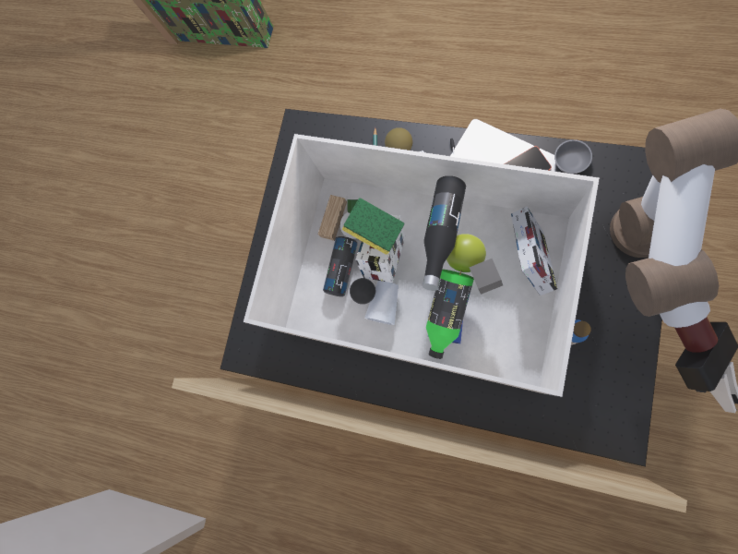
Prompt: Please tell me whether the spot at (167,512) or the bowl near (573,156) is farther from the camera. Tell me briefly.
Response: Probably the spot at (167,512).

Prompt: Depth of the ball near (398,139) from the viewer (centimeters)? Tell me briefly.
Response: Somewhere near 117.4 cm.

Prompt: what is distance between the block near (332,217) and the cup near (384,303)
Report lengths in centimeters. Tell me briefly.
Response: Looks like 25.1 cm.

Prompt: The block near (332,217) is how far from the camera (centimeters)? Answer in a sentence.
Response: The block near (332,217) sits about 119.9 cm away.

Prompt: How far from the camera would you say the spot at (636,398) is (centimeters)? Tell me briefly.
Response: 104.0 cm, roughly.

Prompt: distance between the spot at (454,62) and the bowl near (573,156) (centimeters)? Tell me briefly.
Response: Best guess: 99.0 cm.

